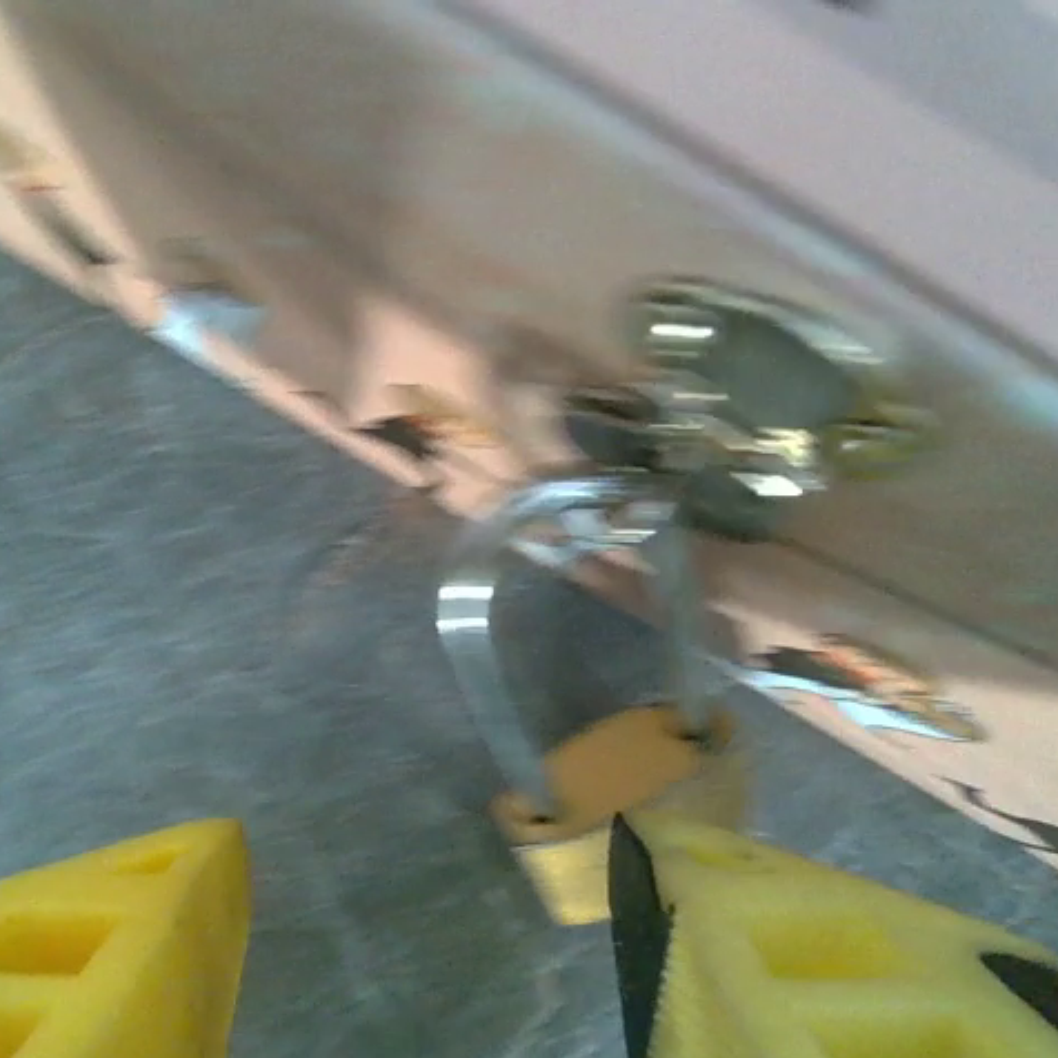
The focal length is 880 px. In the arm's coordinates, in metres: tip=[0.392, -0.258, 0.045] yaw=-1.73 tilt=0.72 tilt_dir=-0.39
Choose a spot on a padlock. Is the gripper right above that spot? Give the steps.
Padlock: pixel (592, 774)
Where the gripper would land: (381, 835)
Offset right in the image ≈ 0.023 m
Offset up in the image ≈ 0.009 m
Image right, in the arm's axes = (cos(yaw), sin(yaw)) = (cos(-1.73), sin(-1.73)) = (-0.159, -0.987)
Image up, in the arm's axes = (-sin(yaw), cos(yaw)) = (0.987, -0.159)
Move = offset right × image right + offset up × image up = 0.023 × (-0.159, -0.987) + 0.009 × (0.987, -0.159) = (0.005, -0.024) m
Goal = tip + move = (0.392, -0.258) + (0.005, -0.024) = (0.397, -0.282) m
Length of the move = √(0.005² + (-0.024)²) = 0.025 m
Lined up (within 0.02 m)? 0.025 ≥ 0.02, so no
